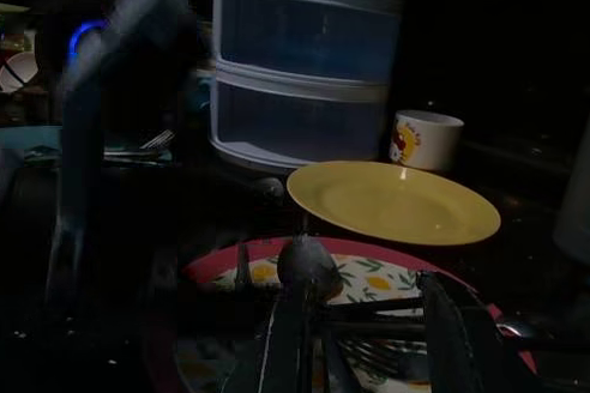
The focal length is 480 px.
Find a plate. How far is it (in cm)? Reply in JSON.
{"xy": [377, 200], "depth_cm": 50.4}
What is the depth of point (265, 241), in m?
0.342
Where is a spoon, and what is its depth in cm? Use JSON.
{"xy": [305, 261], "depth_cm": 31.8}
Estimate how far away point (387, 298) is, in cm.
32.0
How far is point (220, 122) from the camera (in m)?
0.563
